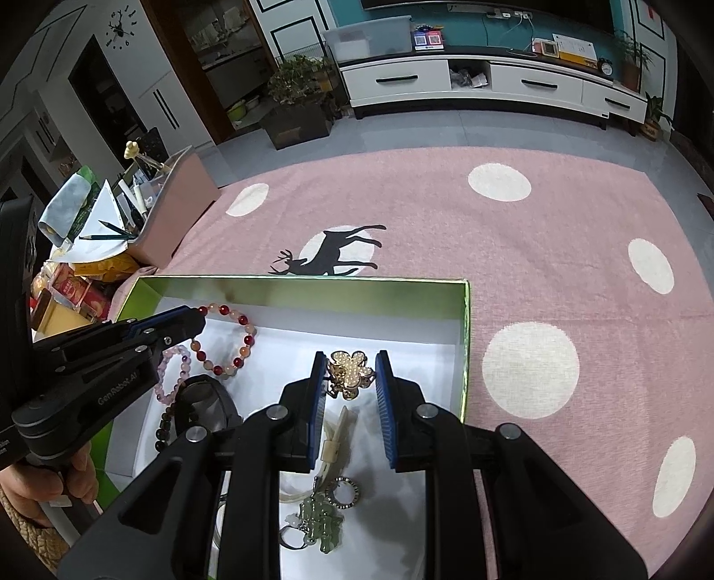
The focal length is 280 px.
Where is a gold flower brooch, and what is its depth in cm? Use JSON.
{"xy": [350, 372], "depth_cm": 12.0}
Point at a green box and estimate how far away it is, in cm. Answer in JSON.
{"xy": [303, 287], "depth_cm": 15.0}
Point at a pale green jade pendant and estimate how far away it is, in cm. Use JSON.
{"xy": [319, 524], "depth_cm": 11.9}
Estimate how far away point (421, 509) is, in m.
0.119
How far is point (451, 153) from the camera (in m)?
0.297
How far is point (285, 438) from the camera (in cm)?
6.9
